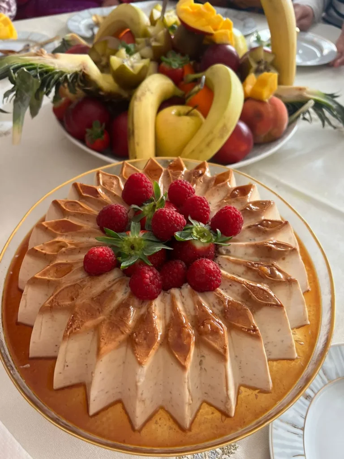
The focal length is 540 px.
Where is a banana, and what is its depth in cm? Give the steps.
Pixel: (217, 114)
Endpoints: (201, 160), (231, 70)
Size in pixels = sqrt((231 - 201)^2 + (160 - 70)^2) = 95 px
Physical size: about 11.9 cm
Depth = focal length * physical size / size in pixels = 540 * 11.9 / 95 = 67.6 cm
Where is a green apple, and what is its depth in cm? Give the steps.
Pixel: (175, 129)
Endpoints: (156, 155), (191, 108)
Size in pixels = sqrt((191 - 156)^2 + (155 - 108)^2) = 59 px
Physical size: about 7.4 cm
Depth = focal length * physical size / size in pixels = 540 * 7.4 / 59 = 67.7 cm
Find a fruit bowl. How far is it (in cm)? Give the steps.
Pixel: (247, 161)
Endpoints: (70, 141), (289, 139)
Size in pixels = sqrt((289 - 70)^2 + (141 - 139)^2) = 219 px
Physical size: about 29.7 cm
Depth = focal length * physical size / size in pixels = 540 * 29.7 / 219 = 73.2 cm
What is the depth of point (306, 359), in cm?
50.4
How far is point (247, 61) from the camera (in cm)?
76.8
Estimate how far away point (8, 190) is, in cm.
69.9
